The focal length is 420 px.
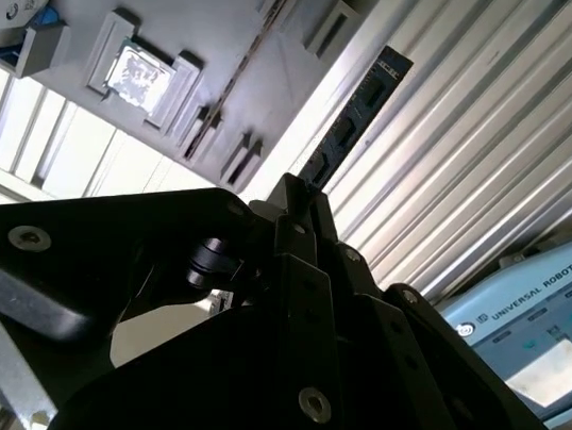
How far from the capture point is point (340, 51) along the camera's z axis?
286 millimetres

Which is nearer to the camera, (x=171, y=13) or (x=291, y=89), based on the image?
(x=171, y=13)

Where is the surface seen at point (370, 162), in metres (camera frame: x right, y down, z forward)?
(0.065, -0.041, 0.328)

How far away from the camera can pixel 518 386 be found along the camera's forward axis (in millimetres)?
418

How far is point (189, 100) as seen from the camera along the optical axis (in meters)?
0.29

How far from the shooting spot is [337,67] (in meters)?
0.29

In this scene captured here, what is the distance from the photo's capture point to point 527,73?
296 millimetres

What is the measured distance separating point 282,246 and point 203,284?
22 mm

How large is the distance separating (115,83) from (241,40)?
0.09m

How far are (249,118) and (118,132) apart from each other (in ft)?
0.33

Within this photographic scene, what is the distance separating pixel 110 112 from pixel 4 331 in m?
0.26

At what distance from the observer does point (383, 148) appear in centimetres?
32.2

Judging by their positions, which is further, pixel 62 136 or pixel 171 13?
pixel 62 136

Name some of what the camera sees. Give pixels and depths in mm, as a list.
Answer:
- pale blue teach pendant (535, 328): 373 mm

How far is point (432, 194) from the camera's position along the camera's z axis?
1.122ft

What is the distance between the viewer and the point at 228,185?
1.043 ft

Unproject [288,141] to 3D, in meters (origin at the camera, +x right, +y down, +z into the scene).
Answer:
(0.002, -0.056, 0.318)

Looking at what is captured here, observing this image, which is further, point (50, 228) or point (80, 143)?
point (80, 143)
